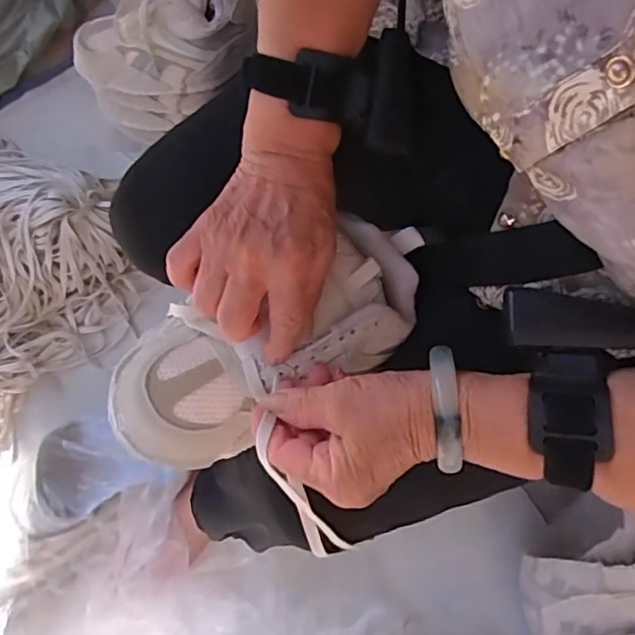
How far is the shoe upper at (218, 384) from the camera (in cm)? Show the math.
Endpoints: (113, 431), (414, 271)
Real size ≈ 22.8 cm
Apparent size = √((414 - 113)² + (431 - 271)²) = 341 px
Focal length ≈ 560 px
Distance from the camera = focal length · real size / apparent size = 560 · 22.8 / 341 = 37.4 cm
